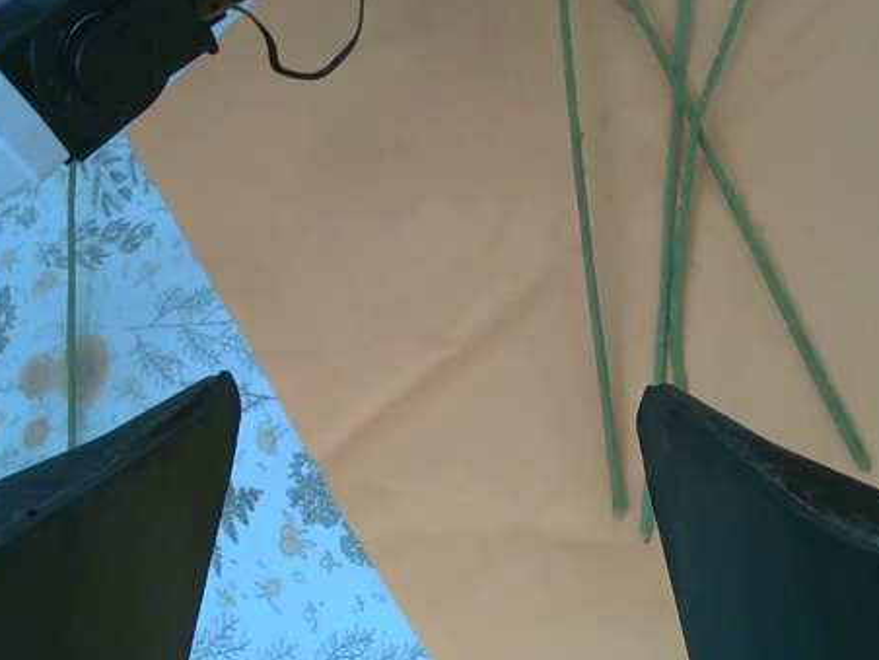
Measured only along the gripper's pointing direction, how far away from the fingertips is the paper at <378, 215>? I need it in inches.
10

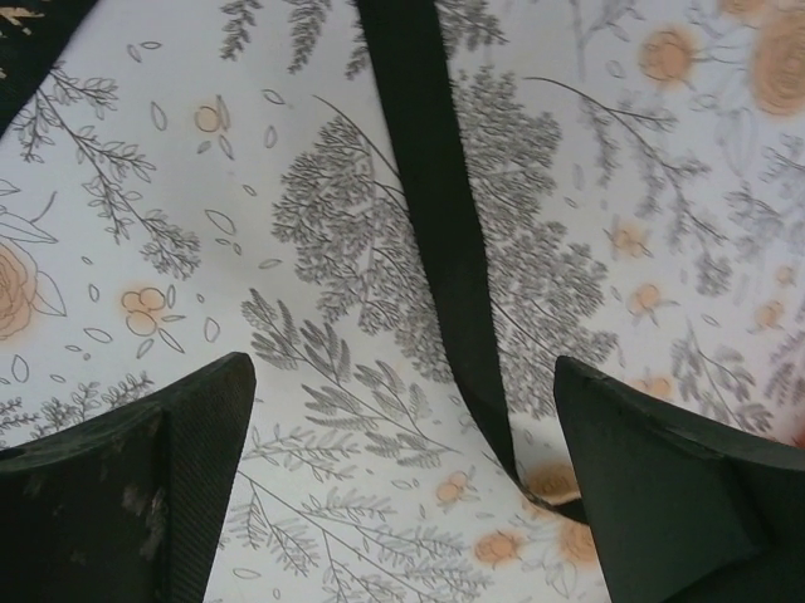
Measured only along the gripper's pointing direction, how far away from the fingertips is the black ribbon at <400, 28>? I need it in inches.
3

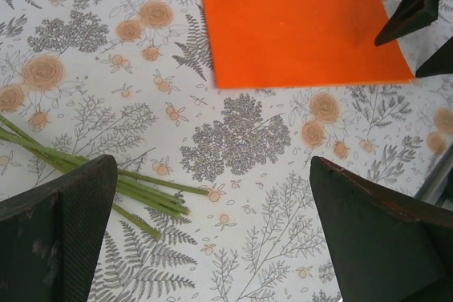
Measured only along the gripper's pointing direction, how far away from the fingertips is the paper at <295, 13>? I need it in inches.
12

